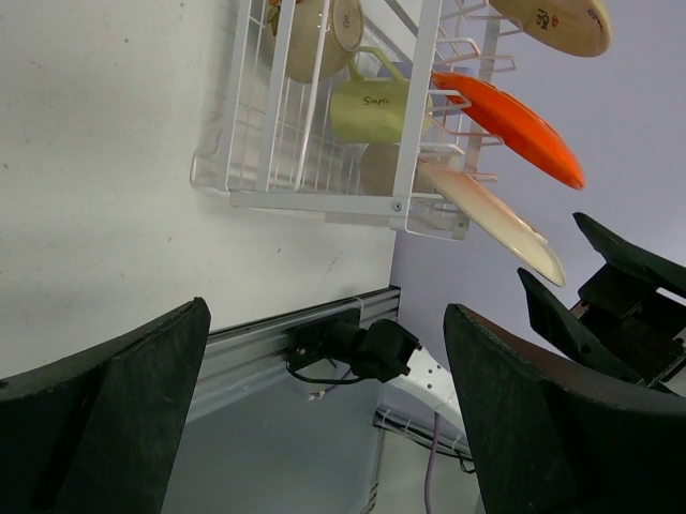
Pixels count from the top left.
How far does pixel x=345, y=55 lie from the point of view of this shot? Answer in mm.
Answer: about 447 millimeters
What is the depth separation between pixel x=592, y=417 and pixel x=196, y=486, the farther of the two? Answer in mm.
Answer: about 453 millimeters
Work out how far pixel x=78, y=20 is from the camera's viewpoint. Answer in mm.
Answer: about 320 millimeters
